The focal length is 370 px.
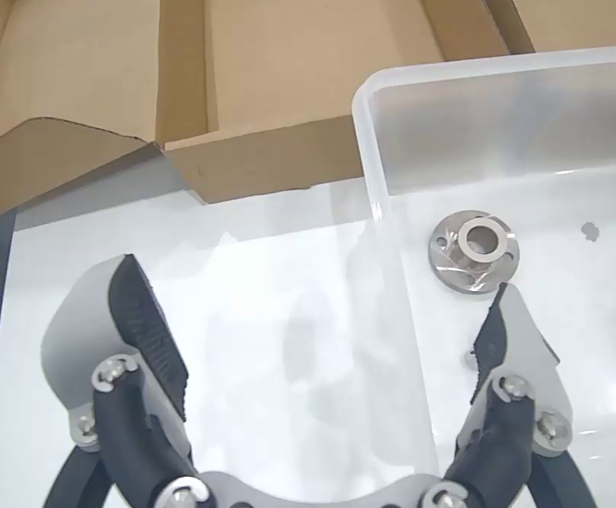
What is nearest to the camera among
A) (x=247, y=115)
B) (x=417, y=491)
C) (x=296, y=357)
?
(x=417, y=491)

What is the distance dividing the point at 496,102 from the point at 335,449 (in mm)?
214

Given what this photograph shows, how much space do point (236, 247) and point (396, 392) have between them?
144 millimetres

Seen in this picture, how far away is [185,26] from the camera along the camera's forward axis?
294 mm

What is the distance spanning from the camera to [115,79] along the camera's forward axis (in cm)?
25.0

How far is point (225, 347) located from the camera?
236mm

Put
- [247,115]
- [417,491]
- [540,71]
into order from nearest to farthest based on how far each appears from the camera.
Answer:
[417,491]
[540,71]
[247,115]

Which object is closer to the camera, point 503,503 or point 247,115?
point 503,503

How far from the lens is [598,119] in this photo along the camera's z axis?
0.738ft

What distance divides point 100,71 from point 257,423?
0.892 ft

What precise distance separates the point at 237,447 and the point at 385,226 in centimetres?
16.0

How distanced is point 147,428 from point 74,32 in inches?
14.15

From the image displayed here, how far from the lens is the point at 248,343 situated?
0.772 ft

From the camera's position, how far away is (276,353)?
0.231m

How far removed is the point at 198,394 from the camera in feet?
0.745

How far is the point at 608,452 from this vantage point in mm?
189

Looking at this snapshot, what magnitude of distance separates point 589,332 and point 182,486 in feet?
0.806

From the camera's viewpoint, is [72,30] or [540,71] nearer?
[540,71]

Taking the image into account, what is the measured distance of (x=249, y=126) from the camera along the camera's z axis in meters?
0.212

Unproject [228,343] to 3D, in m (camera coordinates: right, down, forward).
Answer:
(-0.053, 0.059, 0.237)

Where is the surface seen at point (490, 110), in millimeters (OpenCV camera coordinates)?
(101, -79, 203)

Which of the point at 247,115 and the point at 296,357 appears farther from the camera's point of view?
the point at 247,115

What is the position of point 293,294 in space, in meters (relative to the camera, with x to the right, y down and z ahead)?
(-0.009, 0.027, 0.244)
